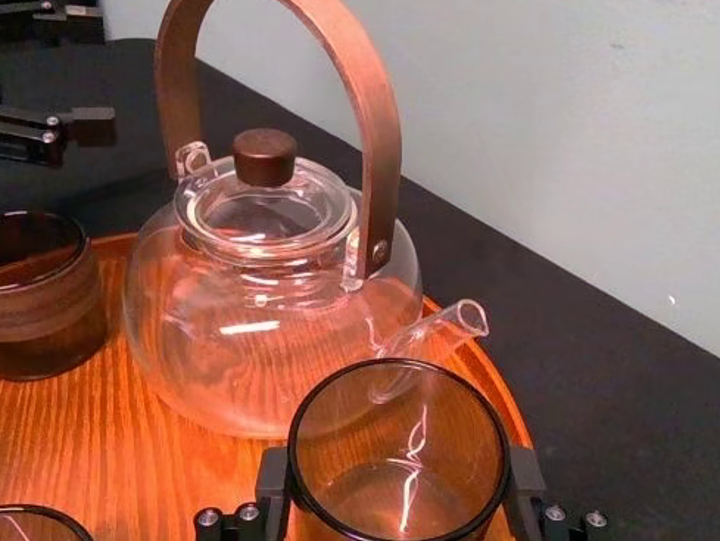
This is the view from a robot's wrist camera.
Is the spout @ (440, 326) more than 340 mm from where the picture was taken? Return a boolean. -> false
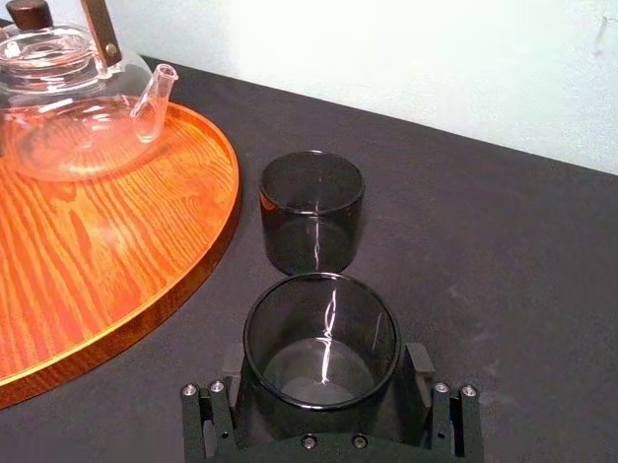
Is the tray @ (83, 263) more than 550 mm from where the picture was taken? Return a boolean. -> false
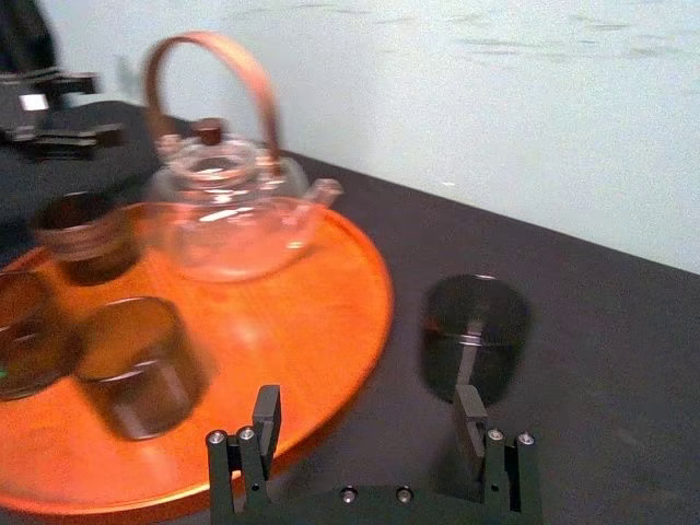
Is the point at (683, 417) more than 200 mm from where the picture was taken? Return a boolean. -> true
